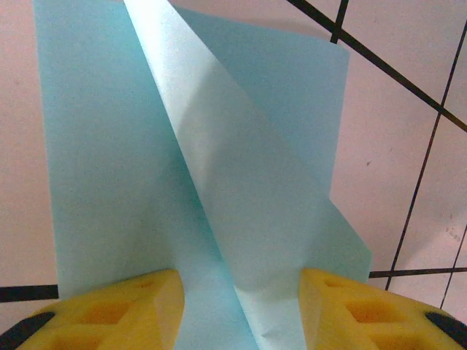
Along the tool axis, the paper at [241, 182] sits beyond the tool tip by 0.8 centimeters.
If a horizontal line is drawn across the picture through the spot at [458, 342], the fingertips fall above it.
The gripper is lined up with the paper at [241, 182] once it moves 0.1 centimeters to the right and 3.2 centimeters up.
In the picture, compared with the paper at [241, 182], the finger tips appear lower.
